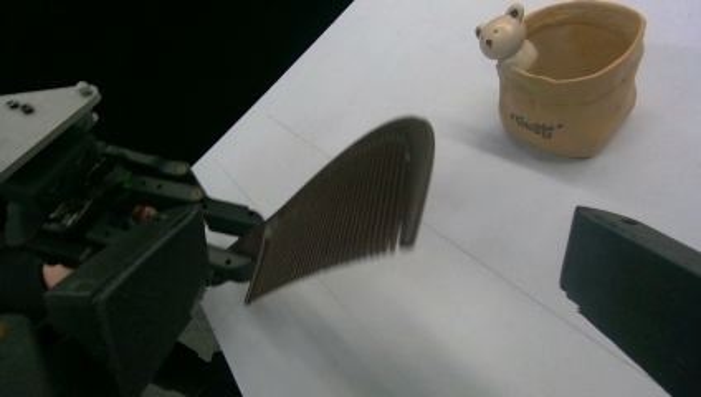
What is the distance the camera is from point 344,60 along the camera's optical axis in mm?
473

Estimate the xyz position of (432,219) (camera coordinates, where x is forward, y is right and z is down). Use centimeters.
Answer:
(28.9, 6.7, 1.6)

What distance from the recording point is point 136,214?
22.5 centimetres

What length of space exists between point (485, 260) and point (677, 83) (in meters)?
0.18

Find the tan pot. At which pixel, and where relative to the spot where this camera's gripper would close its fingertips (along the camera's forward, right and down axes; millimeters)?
(569, 91), offset (93, 118, -70)

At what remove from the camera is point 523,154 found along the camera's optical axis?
278 millimetres

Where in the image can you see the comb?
(356, 205)

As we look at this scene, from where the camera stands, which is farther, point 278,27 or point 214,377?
point 278,27

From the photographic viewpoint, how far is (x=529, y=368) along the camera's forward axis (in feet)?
0.68

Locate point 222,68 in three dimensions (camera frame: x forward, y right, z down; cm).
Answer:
(105.8, -37.5, -38.6)

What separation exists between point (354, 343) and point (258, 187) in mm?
226

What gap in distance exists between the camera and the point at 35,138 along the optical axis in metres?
0.16

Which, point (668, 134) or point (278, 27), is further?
point (278, 27)

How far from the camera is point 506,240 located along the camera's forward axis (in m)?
0.25

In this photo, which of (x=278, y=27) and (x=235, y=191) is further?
(x=278, y=27)

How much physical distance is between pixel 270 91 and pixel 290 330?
35.4 cm

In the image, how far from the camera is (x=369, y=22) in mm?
489

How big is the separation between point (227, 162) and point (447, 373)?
0.38 meters

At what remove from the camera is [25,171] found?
0.16m
